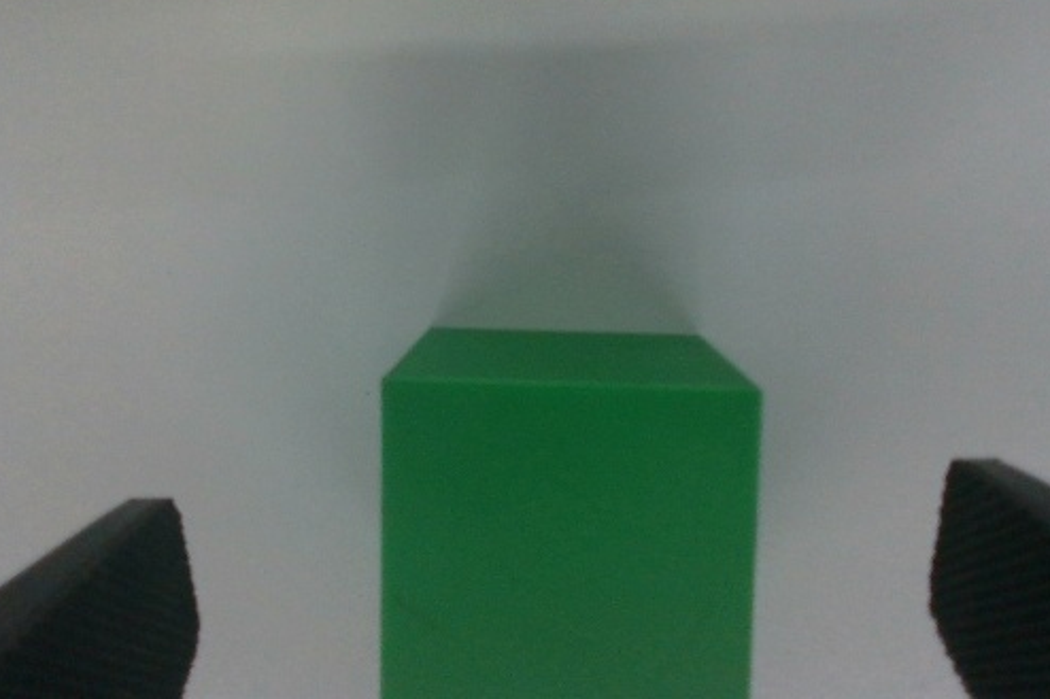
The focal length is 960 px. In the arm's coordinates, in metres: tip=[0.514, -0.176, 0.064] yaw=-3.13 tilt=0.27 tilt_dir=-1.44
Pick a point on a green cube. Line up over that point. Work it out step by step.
Green cube: at (572, 436)
Going straight down, the gripper lands at: (559, 511)
Offset right in the picture ~ 0.002 m
Offset up in the picture ~ 0.010 m
Picture right, in the arm's axes = (cos(yaw), sin(yaw)) = (cos(-3.13), sin(-3.13)) = (-1.000, -0.012)
Picture up, in the arm's axes = (-sin(yaw), cos(yaw)) = (0.012, -1.000)
Move = offset right * picture right + offset up * picture up = 0.002 * (-1.000, -0.012) + 0.010 * (0.012, -1.000) = (-0.002, -0.010) m
Target = tip + move = (0.514, -0.176) + (-0.002, -0.010) = (0.512, -0.186) m
Length of the move = sqrt((-0.002)**2 + (-0.010)**2) = 0.010 m
Lined up before the move (within 0.02 m)? 0.010 < 0.02, so yes
